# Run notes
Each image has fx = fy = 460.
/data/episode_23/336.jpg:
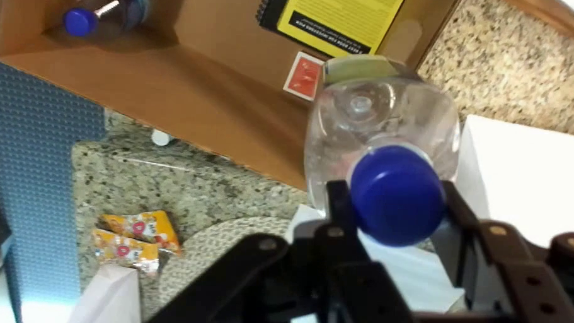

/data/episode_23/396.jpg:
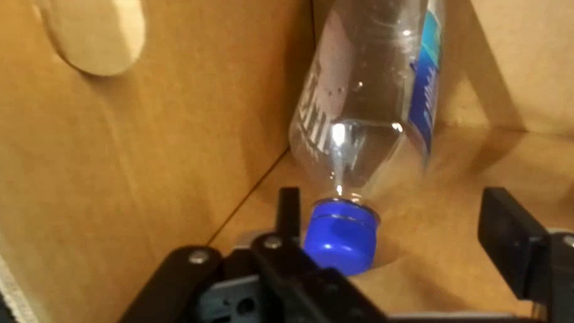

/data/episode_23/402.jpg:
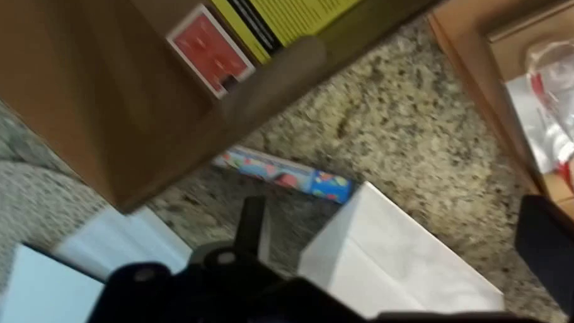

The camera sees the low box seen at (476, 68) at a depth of 0.520 m.
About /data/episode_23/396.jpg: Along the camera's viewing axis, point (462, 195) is 0.243 m out.
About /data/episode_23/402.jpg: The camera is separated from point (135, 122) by 0.449 m.
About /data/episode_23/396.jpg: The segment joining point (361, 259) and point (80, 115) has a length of 0.112 m.
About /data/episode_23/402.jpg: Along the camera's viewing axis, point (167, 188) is 0.374 m out.
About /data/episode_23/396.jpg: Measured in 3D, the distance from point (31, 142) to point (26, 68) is 0.020 m.
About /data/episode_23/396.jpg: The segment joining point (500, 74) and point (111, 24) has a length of 0.250 m.
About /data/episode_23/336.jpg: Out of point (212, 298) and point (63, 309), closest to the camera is point (212, 298).
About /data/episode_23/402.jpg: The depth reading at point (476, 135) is 0.562 m.
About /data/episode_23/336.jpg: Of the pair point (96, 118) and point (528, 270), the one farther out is point (96, 118).
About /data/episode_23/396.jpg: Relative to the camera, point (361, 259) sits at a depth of 0.180 m.
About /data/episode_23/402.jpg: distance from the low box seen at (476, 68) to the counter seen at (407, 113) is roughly 0.094 m
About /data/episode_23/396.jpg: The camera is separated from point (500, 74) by 0.298 m.
